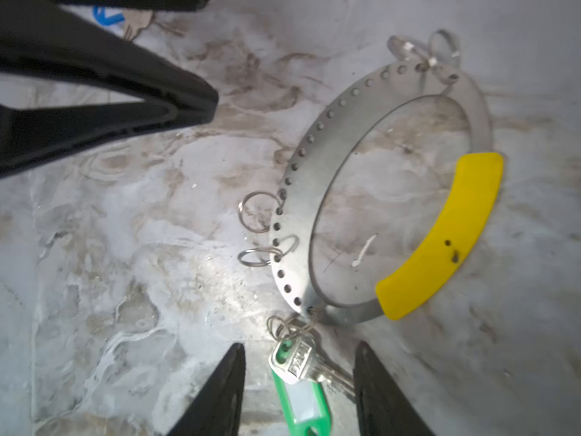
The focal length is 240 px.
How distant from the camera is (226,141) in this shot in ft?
0.50

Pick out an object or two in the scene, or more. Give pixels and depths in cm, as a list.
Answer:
- green tag [305,405]: 12.6 cm

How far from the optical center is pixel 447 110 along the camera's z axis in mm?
114

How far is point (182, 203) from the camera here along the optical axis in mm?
162

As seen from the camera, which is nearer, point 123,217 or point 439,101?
point 439,101

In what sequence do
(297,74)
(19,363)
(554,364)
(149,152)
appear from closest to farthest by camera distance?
(554,364) < (297,74) < (149,152) < (19,363)

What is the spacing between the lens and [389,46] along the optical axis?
4.90 inches

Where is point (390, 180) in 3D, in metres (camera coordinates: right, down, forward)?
(0.050, -0.018, 0.120)

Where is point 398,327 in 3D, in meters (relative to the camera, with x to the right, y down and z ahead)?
(0.052, 0.049, 0.115)

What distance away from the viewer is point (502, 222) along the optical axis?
0.10 meters

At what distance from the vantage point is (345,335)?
12.3 centimetres

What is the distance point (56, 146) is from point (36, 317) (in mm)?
201

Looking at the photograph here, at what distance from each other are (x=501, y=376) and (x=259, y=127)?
16.3 centimetres

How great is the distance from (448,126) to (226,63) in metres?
0.14

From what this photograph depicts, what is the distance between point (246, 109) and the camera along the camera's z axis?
0.494 feet

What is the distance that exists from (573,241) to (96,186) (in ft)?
0.92

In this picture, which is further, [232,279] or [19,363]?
[19,363]

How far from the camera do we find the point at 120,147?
0.18m
